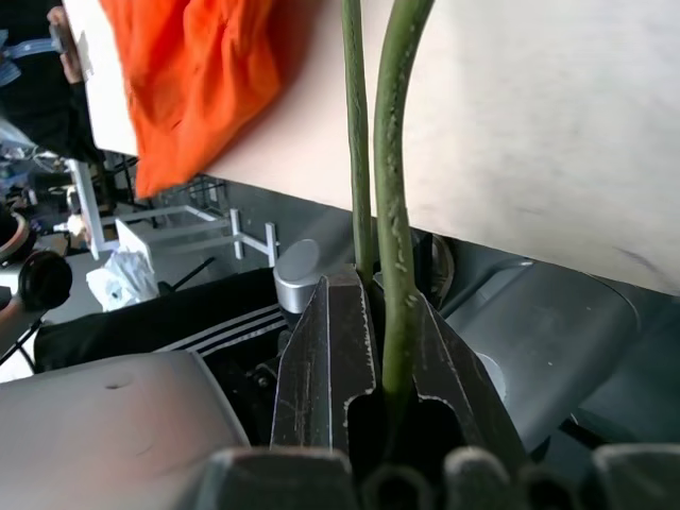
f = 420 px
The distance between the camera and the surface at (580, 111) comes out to 9.8 centimeters.
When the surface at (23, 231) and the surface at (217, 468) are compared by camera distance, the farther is the surface at (23, 231).
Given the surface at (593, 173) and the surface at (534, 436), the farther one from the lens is the surface at (534, 436).
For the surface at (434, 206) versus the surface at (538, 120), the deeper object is the surface at (434, 206).
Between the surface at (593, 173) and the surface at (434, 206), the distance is 5.0 centimeters.
